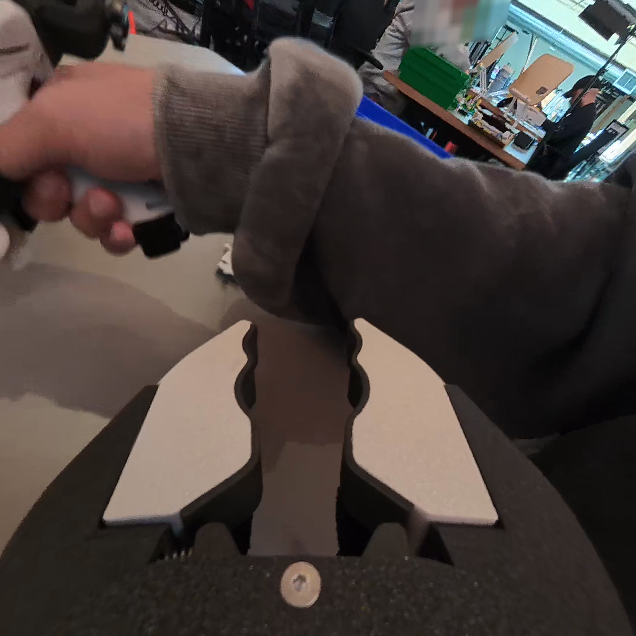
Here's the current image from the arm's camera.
- Ranking the grey sleeve at pixel (404, 217) and the spot at (527, 513) by distance from the camera, which comes out farther?
= grey sleeve at pixel (404, 217)
- Ranking the spot at (385, 214) and the spot at (515, 333) by distance from the camera, which comes out farther?
= spot at (515, 333)
- Ranking the spot at (322, 478) and the spot at (459, 87) by distance from the camera, which comes out farther?
= spot at (459, 87)
- Where along the depth axis is the spot at (581, 441), counting from the camera? I need it in centimetres. No need to be exact.
= 23
- How far away from the viewer does the spot at (537, 267) sit? I need it in centimetres. No need to be exact.
= 23
- Can you measure the grey sleeve at pixel (404, 217) to the spot at (322, 478)? I need it in centimetres. No need to be exact.
= 17
- Say how far the spot at (527, 513) is from the spot at (459, 87). I need it in centimetres. No need to be exact.
= 187
